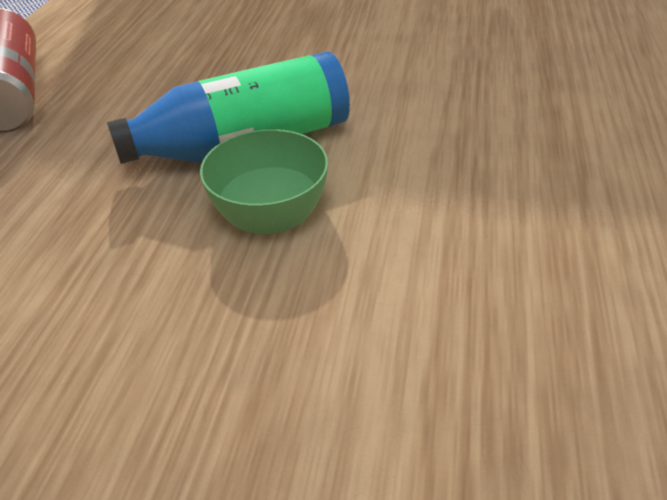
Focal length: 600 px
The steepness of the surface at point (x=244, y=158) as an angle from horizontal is 71 deg.
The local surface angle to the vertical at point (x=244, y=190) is 90 deg.
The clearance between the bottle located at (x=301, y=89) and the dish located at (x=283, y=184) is 0.011 m.
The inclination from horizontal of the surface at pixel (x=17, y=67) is 52 deg.
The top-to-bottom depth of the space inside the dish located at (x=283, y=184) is 0.026 m.
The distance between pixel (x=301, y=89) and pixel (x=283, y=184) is 0.073 m.
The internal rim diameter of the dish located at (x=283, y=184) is 0.079 m.
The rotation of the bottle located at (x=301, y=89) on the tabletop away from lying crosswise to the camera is 24 deg.
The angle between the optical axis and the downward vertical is 46 deg.
